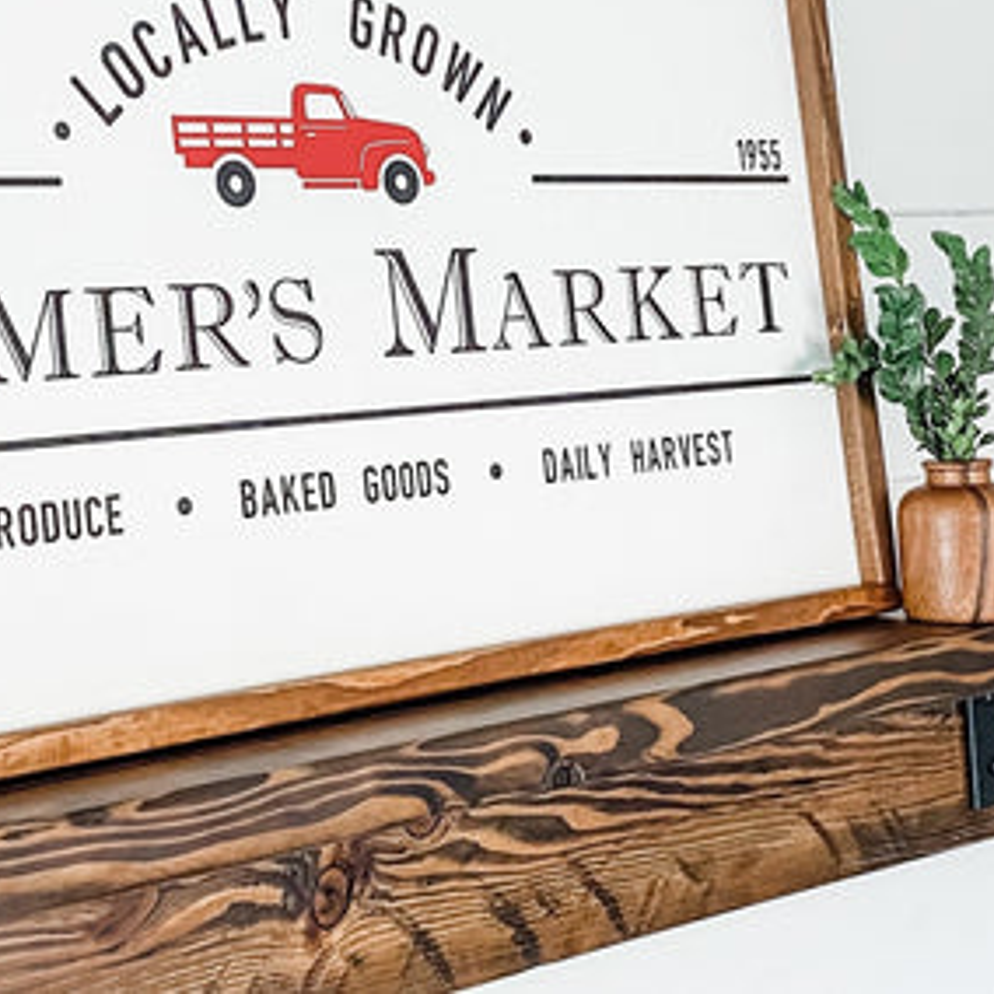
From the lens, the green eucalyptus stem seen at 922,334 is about 1.56 m away.
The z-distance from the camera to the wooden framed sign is 1.37 m.
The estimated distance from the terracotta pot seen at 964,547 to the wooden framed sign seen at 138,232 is 0.44 m.
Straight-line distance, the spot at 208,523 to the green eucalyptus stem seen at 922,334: 0.40 m.
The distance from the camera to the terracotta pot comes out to 1.53 m.
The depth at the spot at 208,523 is 1.37 m.
